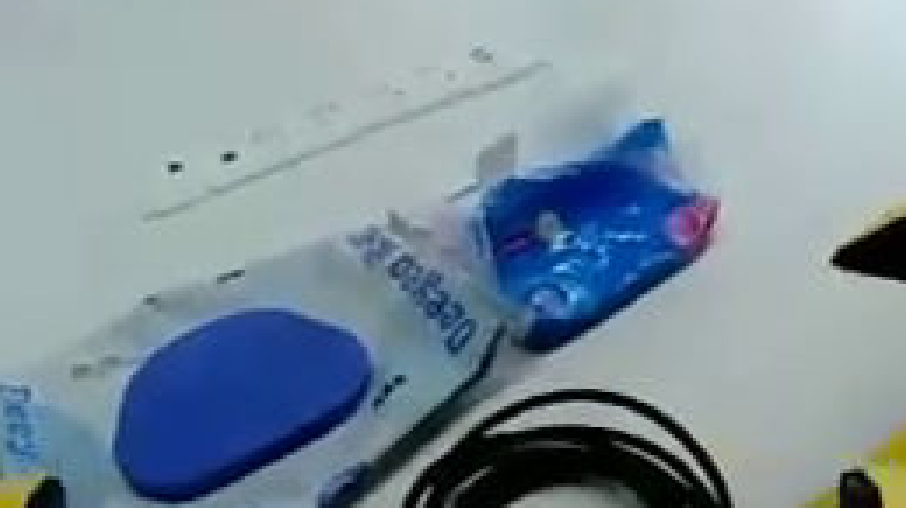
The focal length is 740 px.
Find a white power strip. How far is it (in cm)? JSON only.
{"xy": [260, 152], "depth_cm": 44.4}
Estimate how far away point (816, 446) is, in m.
0.258
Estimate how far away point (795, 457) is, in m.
0.256
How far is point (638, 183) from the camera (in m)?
0.375
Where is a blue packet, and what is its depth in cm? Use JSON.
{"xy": [578, 236], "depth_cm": 35.2}
